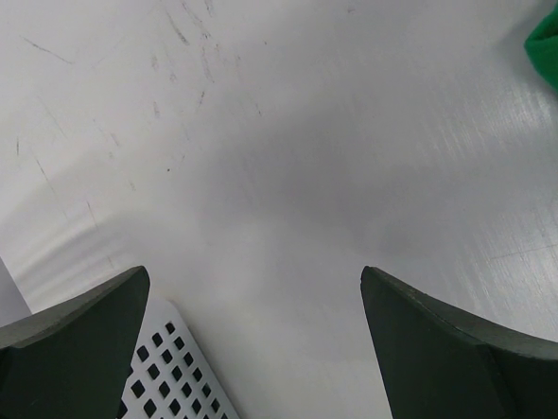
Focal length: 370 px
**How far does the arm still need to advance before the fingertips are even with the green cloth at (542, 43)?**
Something like 2.3 cm.

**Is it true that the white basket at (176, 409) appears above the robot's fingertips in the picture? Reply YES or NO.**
NO.

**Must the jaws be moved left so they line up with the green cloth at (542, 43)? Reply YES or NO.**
NO

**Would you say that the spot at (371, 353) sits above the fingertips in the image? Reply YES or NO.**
NO.

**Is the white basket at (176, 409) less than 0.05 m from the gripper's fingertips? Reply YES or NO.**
NO

